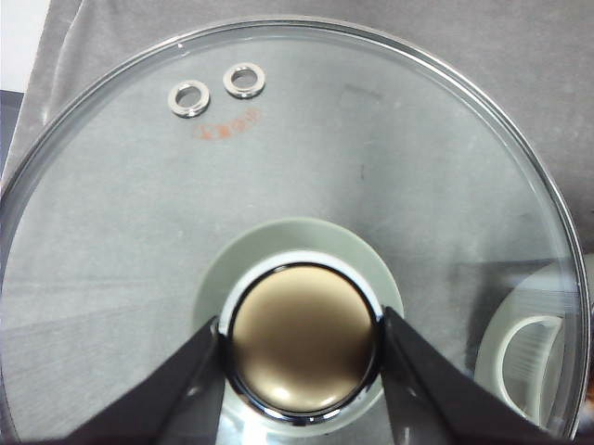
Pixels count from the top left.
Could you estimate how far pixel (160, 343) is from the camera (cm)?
41.6 centimetres

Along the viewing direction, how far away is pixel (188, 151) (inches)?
16.9 inches

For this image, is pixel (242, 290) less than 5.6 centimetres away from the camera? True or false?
False

